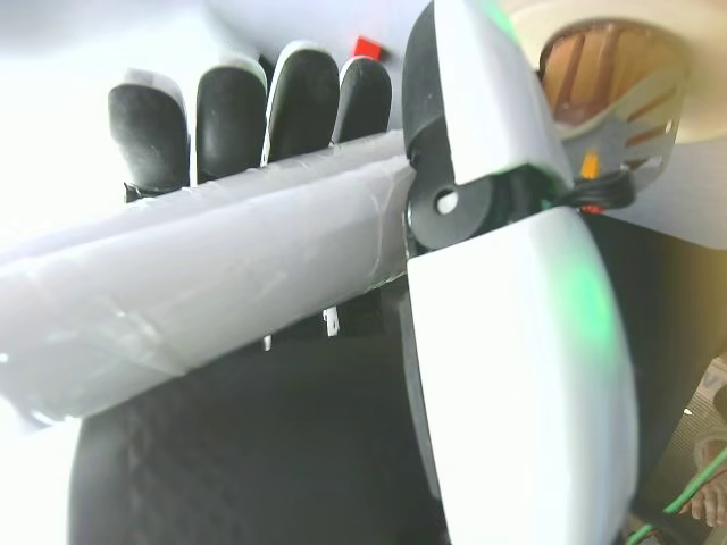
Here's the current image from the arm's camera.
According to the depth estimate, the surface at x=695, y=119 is 15.5 centimeters from the camera.
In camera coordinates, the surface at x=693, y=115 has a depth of 15.2 centimeters.
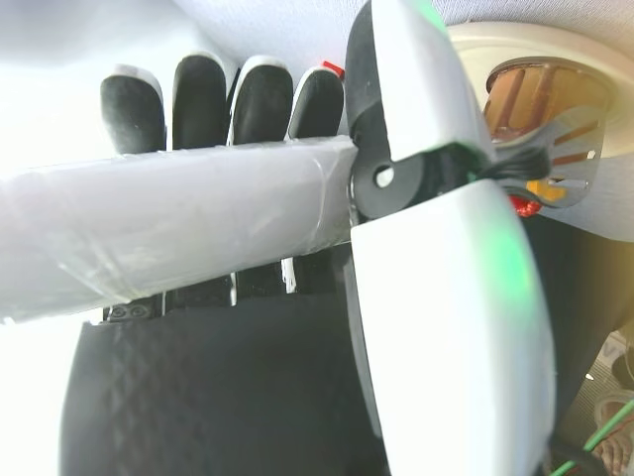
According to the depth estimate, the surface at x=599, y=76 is 12.7 centimeters from the camera.
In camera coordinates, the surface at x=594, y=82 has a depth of 13.0 centimeters.
